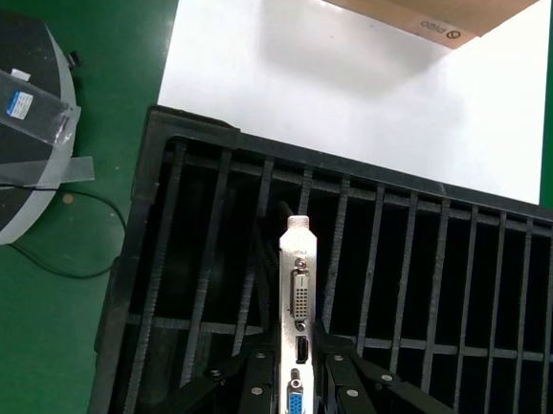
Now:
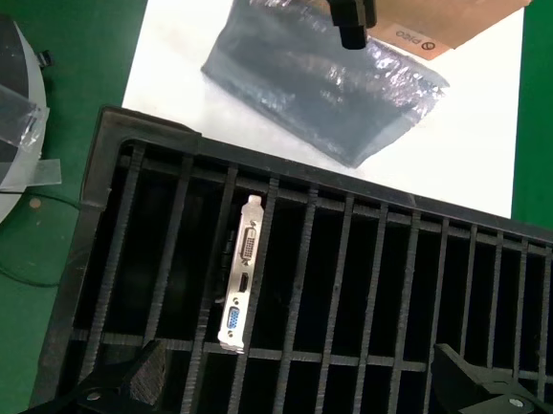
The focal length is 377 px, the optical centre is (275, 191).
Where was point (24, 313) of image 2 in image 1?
[61, 303]
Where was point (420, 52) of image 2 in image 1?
[445, 41]
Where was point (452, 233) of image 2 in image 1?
[481, 220]
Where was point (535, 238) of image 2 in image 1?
out of view
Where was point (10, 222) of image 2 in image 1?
[45, 217]
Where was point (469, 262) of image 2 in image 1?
[498, 248]
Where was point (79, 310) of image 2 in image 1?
[133, 296]
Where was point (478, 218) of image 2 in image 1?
[508, 205]
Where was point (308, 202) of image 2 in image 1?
[341, 192]
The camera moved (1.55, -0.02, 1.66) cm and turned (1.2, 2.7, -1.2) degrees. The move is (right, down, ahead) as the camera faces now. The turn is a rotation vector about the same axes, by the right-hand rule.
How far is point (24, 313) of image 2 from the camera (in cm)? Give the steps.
Same point in image 1: (61, 303)
Lens distortion: small
Without the rotation = (61, 303) rotated by (-1.2, -2.7, 1.2) degrees = (33, 310)
Shift in x = 33 - 24 = 9 px, too small to triangulate
Depth by eye ≈ 98.2 cm
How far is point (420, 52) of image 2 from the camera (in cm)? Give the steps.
Same point in image 1: (445, 41)
Lens distortion: small
Without the rotation = (445, 41) rotated by (-1.2, -2.7, 1.2) degrees = (426, 56)
Shift in x = 426 - 420 = 6 px, too small to triangulate
Depth by eye ≈ 55.6 cm
